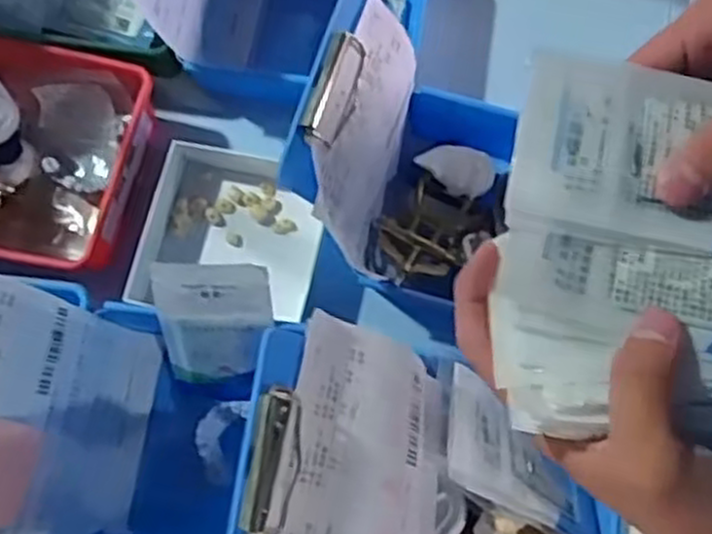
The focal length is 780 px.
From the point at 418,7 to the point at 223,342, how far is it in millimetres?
319

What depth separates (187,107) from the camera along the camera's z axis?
0.602 m

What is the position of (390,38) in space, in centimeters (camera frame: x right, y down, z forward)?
(2.0, -13.5, 44.6)

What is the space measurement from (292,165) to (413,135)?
7.56 inches

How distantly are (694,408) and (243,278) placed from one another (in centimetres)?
27.3

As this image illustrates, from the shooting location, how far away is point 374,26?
0.433 meters

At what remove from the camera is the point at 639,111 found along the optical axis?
30.7 centimetres

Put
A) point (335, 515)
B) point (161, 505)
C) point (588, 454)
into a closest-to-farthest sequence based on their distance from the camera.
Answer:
point (588, 454) → point (335, 515) → point (161, 505)

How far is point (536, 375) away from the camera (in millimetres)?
298

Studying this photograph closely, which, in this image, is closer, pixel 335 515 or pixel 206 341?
pixel 335 515

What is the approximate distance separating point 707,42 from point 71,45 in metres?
0.430

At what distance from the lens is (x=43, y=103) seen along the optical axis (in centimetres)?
58.8

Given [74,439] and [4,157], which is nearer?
[74,439]

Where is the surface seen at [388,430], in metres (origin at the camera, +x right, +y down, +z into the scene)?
(0.018, 0.087, 0.427)

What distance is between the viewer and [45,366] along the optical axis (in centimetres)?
45.5

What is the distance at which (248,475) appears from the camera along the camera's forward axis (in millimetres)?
369

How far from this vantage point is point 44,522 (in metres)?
0.489

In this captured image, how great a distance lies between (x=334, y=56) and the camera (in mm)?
415

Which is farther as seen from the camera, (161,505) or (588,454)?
(161,505)

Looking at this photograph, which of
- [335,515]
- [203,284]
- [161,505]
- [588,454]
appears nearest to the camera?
[588,454]

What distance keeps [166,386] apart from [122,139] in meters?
0.181

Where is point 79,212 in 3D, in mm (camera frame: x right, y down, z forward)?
(-203, -41, 582)

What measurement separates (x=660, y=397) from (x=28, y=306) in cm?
32.8
